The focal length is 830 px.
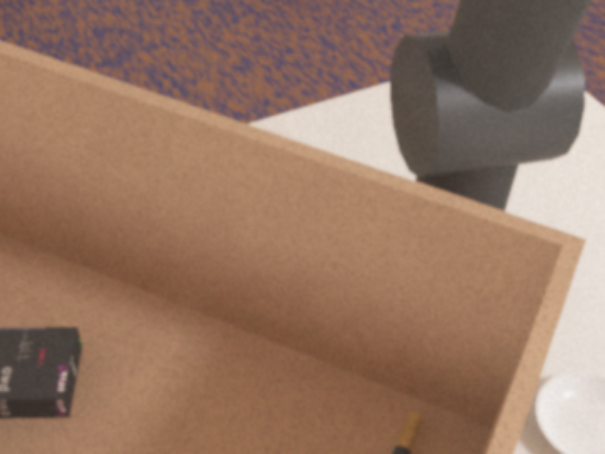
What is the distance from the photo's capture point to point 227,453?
0.64 meters

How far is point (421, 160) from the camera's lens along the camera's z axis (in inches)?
25.37

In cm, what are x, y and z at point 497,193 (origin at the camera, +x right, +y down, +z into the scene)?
(16.3, -2.7, 68.1)

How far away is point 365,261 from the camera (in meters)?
0.60

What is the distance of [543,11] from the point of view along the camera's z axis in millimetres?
526

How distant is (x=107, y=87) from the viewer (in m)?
0.61

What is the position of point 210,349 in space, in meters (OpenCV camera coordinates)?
(-0.078, 0.106, 0.712)

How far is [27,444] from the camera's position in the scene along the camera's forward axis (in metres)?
0.64

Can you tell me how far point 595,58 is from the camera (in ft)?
9.04

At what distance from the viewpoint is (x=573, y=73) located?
2.018ft

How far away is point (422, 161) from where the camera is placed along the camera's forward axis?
25.25 inches
